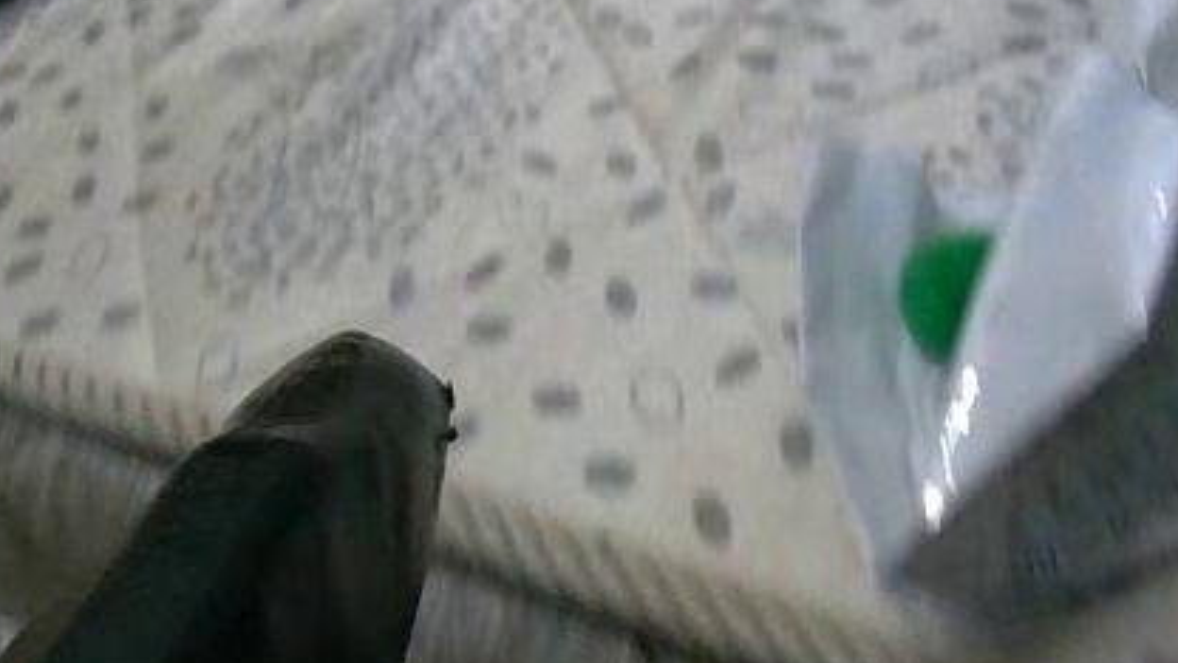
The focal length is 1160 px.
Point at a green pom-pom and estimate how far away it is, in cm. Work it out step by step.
Location: (944, 264)
Opposite edges: (915, 344), (955, 232)
Span in the image = √((955 − 915)² + (344 − 232)²) = 119 px
True span ≈ 1.9 cm
Distance = focal length × true span ÷ span in the image = 1160 × 1.9 ÷ 119 = 18.5 cm
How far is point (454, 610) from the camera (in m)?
0.178
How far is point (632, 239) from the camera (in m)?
0.211
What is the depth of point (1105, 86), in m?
0.142
